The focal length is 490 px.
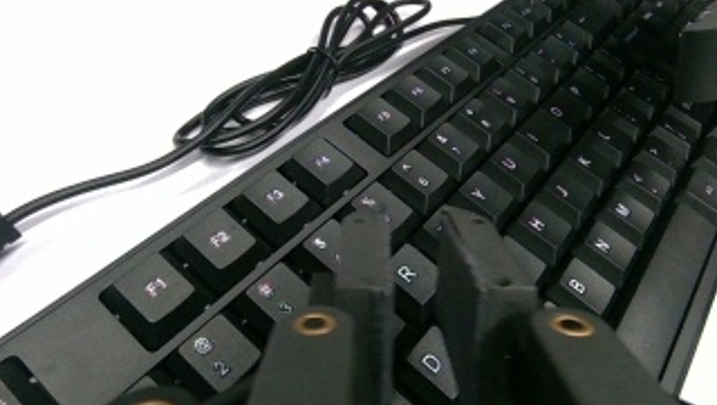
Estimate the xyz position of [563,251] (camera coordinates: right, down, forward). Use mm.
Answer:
(60, 15, 141)

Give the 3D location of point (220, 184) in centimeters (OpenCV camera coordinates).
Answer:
(-4.3, -0.6, 15.4)

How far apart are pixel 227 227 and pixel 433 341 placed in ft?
0.189

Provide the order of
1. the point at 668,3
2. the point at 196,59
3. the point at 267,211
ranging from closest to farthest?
the point at 267,211 < the point at 196,59 < the point at 668,3

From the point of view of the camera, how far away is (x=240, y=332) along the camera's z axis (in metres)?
0.107

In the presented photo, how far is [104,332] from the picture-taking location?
0.345ft

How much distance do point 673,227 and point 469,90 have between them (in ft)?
0.268

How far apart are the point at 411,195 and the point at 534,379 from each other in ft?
0.267

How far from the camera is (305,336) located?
6.5 centimetres

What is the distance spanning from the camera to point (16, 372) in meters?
0.097

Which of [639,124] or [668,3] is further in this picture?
[668,3]

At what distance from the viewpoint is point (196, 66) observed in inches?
7.35

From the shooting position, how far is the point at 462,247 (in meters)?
0.083

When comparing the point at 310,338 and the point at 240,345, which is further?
the point at 240,345

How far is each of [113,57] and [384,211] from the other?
0.123m

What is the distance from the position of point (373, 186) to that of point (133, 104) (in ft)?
0.304

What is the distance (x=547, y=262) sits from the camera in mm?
134

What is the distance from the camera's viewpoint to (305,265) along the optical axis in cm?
12.3

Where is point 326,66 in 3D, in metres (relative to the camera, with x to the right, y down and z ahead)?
(-0.012, -0.050, 0.181)

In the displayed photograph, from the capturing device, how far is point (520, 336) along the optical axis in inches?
2.70

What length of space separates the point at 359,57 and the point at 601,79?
9.8 cm

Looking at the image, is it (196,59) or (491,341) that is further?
(196,59)

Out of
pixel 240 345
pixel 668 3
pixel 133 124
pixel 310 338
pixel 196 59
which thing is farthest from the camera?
pixel 668 3
